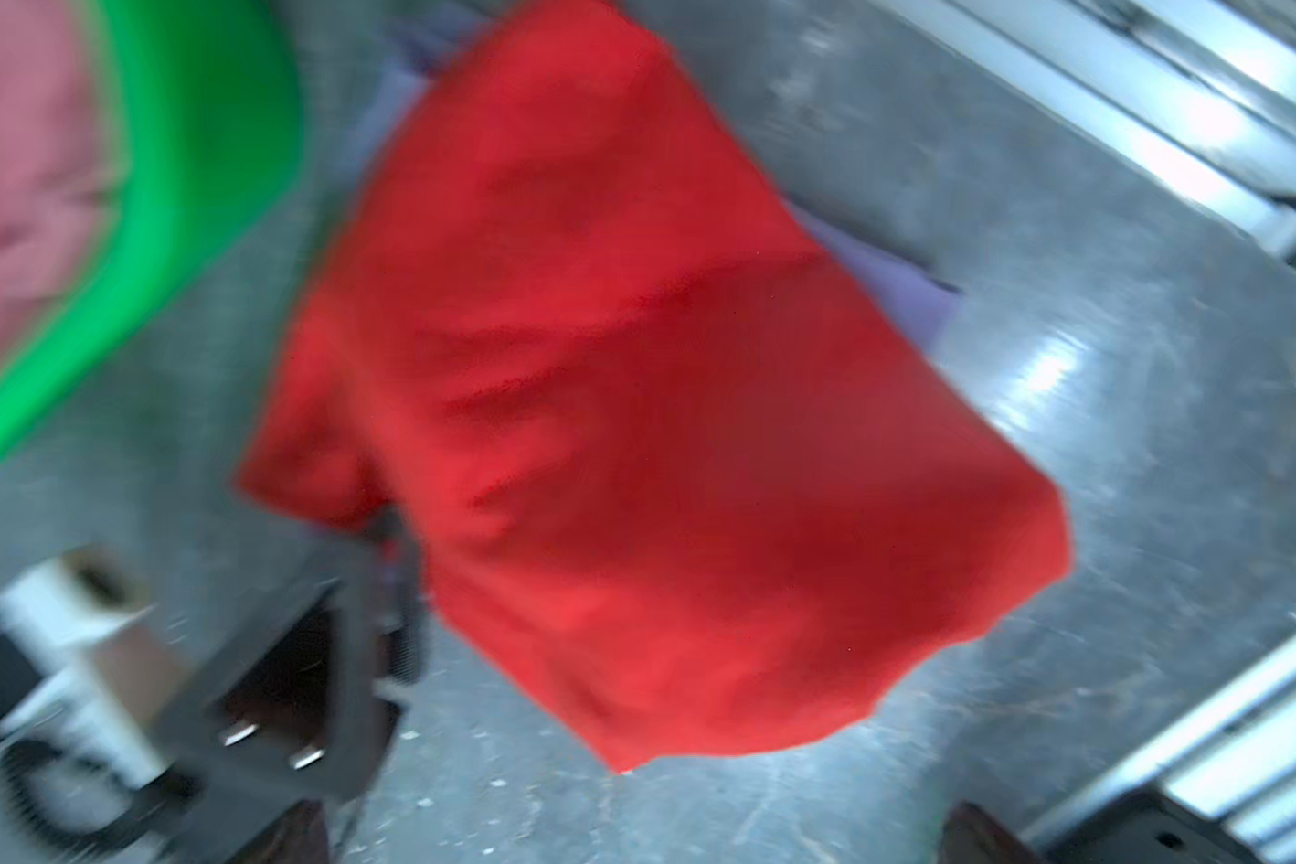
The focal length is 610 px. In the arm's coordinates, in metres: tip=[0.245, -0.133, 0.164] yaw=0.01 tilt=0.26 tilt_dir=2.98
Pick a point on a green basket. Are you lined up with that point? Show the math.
Green basket: pixel (193, 51)
Where the gripper would land: (741, 440)
Error right in the picture ~ -0.140 m
Error up in the picture ~ 0.113 m
Picture right, in the arm's axes = (cos(yaw), sin(yaw)) = (cos(0.01), sin(0.01)) = (1.000, 0.010)
Picture up, in the arm's axes = (-sin(yaw), cos(yaw)) = (-0.010, 1.000)
Move = error right * picture right + error up * picture up = -0.140 * (1.000, 0.010) + 0.113 * (-0.010, 1.000) = (-0.141, 0.112) m
Target = tip + move = (0.245, -0.133) + (-0.141, 0.112) = (0.104, -0.021) m
Distance to move = sqrt((-0.141)**2 + 0.112**2) = 0.180 m
Lined up (within 0.02 m)? 0.180 >= 0.02, so no
